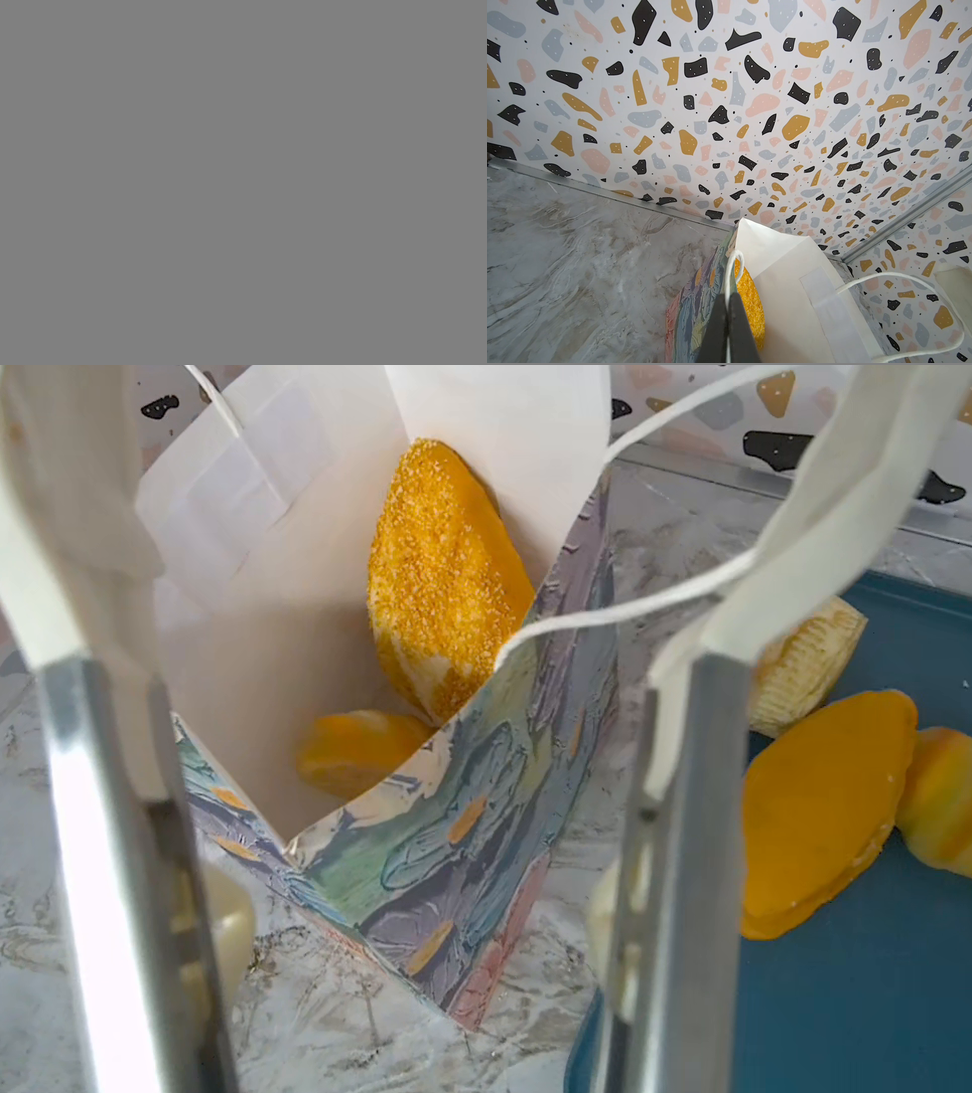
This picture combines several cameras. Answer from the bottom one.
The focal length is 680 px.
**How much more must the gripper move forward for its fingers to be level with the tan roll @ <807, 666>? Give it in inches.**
About 10.0 in, forward only.

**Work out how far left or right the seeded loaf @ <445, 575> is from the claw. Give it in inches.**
Approximately 0.5 in right.

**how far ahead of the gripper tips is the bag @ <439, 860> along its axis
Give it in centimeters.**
Something like 13.1 cm.

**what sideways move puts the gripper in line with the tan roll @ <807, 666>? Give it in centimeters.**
20.3 cm right, roughly.

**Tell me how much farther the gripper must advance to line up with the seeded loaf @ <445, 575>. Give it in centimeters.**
24.3 cm in the pointing direction.

